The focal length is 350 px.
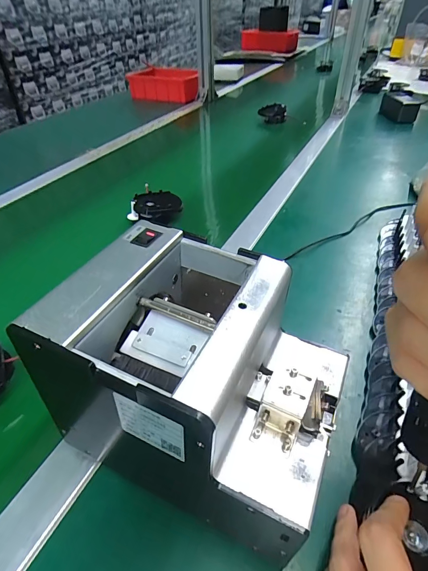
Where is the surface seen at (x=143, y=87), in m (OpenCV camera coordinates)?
(-0.220, -0.618, 1.089)

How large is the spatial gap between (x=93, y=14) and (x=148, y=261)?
2610mm

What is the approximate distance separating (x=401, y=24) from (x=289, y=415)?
7.562 ft

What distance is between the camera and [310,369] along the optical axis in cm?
24.6

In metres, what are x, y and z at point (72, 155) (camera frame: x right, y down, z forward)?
(-0.538, -0.496, 1.329)

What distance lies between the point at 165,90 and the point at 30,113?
130.6 cm

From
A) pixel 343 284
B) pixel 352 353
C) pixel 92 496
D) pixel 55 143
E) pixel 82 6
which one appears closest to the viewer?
pixel 92 496

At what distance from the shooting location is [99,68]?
225.7 centimetres

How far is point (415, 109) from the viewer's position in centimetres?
94.8

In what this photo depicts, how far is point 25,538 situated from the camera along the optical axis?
232 millimetres

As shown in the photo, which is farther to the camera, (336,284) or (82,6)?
(82,6)

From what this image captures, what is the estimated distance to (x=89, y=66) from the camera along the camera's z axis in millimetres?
2164

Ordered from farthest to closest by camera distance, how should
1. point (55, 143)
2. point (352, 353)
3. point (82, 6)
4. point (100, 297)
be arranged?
point (82, 6), point (55, 143), point (352, 353), point (100, 297)

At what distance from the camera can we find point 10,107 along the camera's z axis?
1.810 metres

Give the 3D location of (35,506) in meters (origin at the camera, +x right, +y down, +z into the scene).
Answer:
(-0.126, 0.157, 0.247)

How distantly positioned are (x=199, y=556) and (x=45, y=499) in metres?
0.116

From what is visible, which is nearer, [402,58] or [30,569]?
[30,569]

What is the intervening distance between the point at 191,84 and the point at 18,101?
51.53 inches

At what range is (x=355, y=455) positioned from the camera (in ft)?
0.908

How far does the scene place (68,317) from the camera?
0.611 feet

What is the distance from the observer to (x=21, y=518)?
0.795 feet

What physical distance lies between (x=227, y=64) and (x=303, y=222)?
1044 mm

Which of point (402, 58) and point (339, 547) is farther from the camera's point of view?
point (402, 58)
